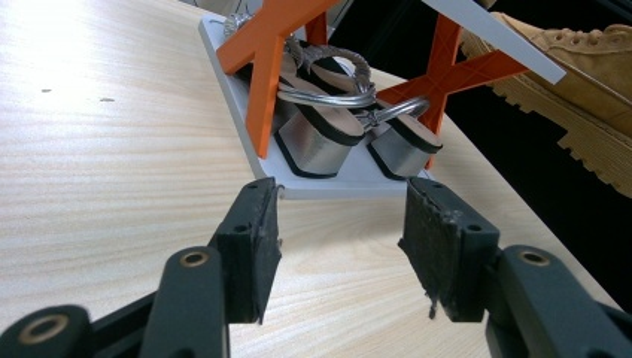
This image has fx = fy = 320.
1. Depth reading at the point at (182,191) in millimetres? Number only.
208
2. Depth reading at the point at (105,266) in millimetres? Number only.
155
3. Depth reading at the point at (269,21) in millimetres? Number only.
245
4. Depth reading at the point at (415,228) in millimetres? Number only.
95
5. Depth reading at the point at (142,64) in millimetres? Number only.
270
6. Depth reading at the point at (467,157) in millimetres? Number only.
567
7. what is distance of the point at (269,270) to the camera
Use millimetres. Number only.
86
8. Could you work out the distance between the point at (415,228) and the point at (467,157) in millimetres? Number only.
531
